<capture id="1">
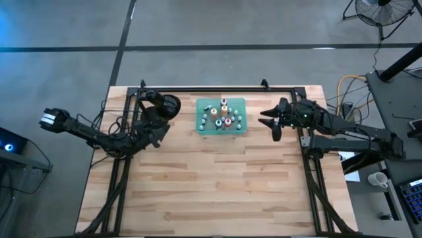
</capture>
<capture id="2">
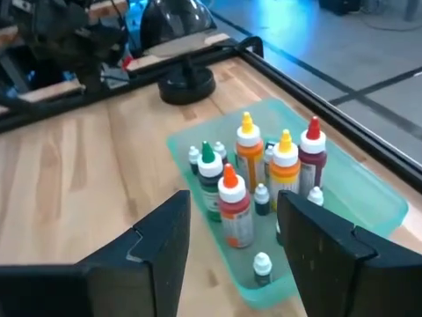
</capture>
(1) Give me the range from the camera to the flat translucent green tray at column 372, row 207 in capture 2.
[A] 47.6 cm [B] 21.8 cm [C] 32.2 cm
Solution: [C] 32.2 cm
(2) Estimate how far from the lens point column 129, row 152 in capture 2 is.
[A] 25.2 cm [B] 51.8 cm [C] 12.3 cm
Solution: [B] 51.8 cm
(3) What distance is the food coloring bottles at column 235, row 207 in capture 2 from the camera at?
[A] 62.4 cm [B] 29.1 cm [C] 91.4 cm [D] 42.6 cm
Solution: [B] 29.1 cm
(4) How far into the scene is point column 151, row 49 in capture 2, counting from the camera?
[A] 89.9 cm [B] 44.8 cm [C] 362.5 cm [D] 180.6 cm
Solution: [B] 44.8 cm
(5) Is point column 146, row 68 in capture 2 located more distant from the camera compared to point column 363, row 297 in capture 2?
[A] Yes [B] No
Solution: [A] Yes
